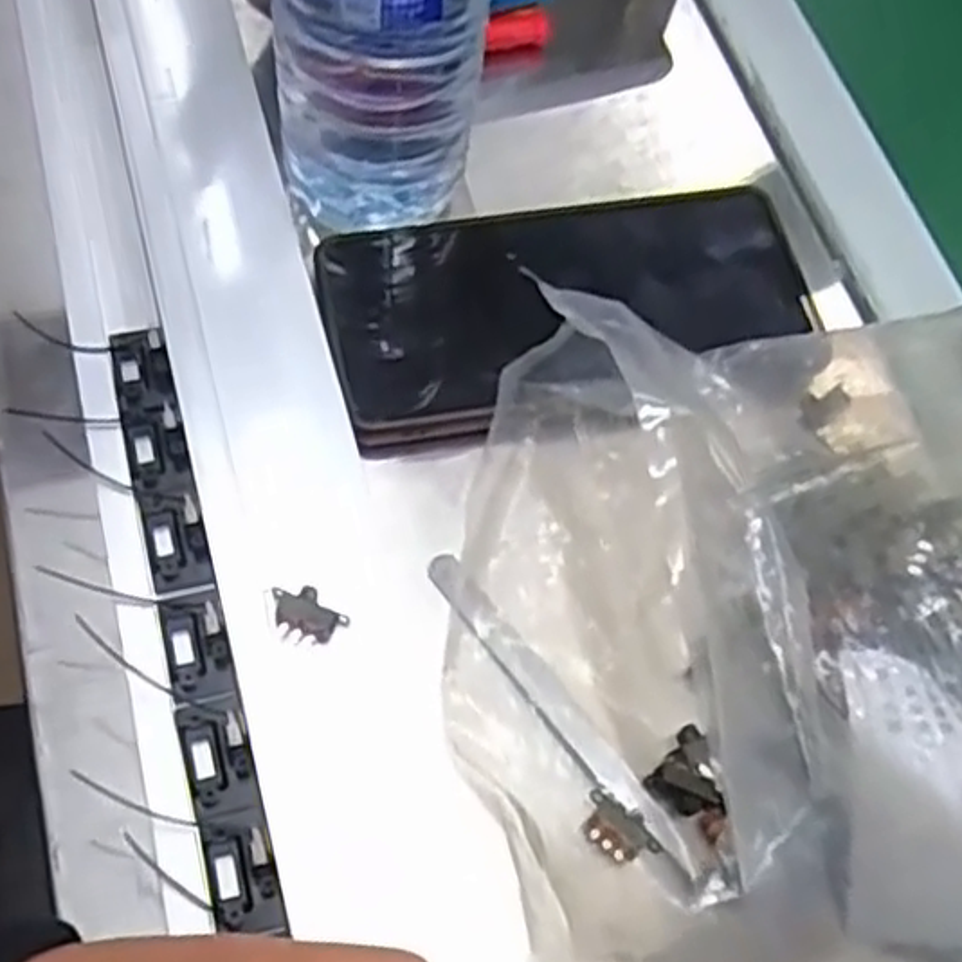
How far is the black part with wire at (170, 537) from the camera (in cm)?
30.9
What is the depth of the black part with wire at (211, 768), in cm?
28.4
